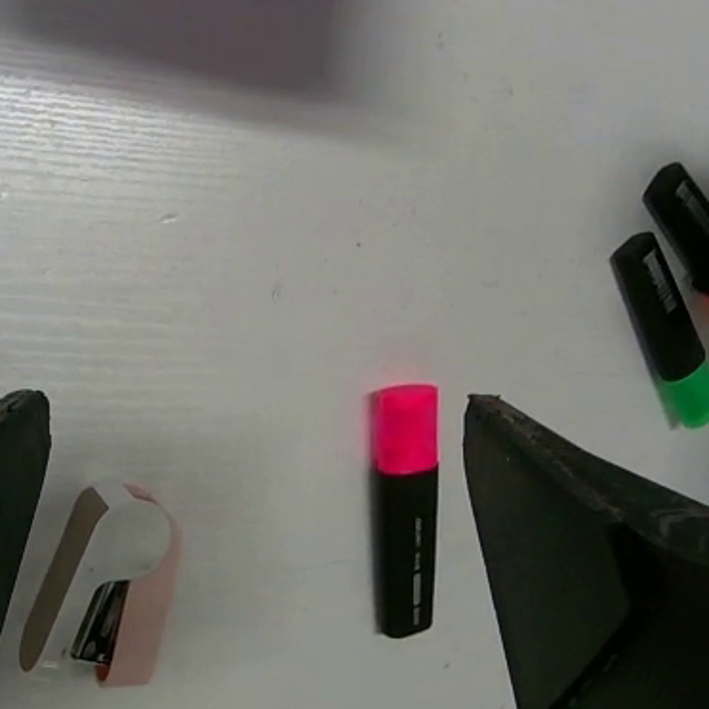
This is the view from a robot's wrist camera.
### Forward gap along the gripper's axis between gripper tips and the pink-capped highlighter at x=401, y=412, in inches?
3.1 inches along the approach axis.

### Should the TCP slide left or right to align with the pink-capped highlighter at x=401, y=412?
Right!

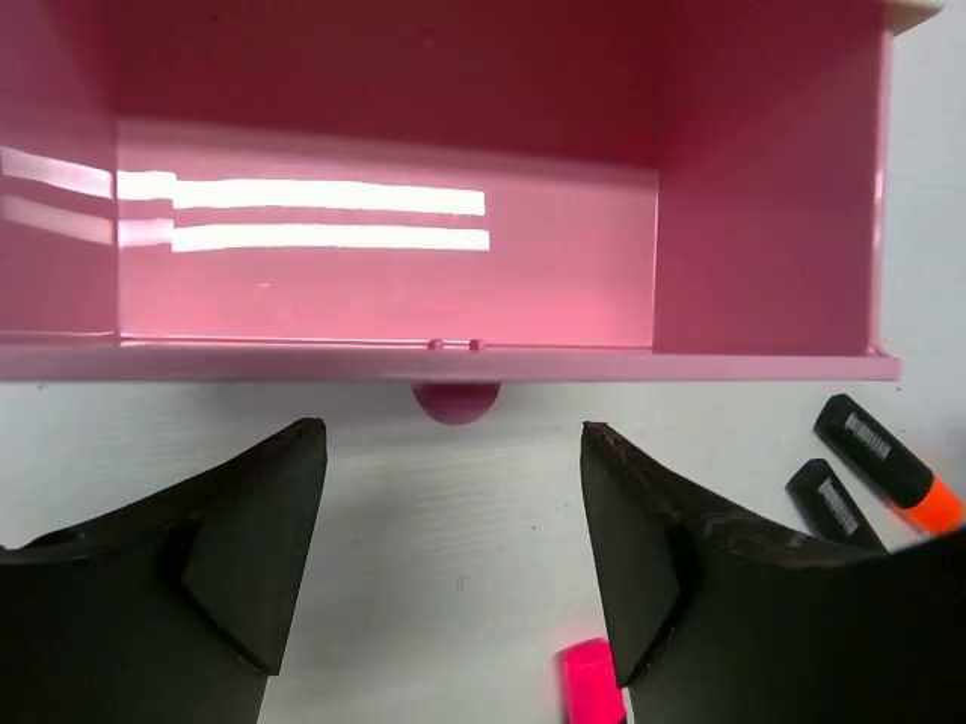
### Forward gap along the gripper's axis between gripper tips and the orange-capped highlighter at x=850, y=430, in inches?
3.4 inches along the approach axis.

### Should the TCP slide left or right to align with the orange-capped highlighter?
Right!

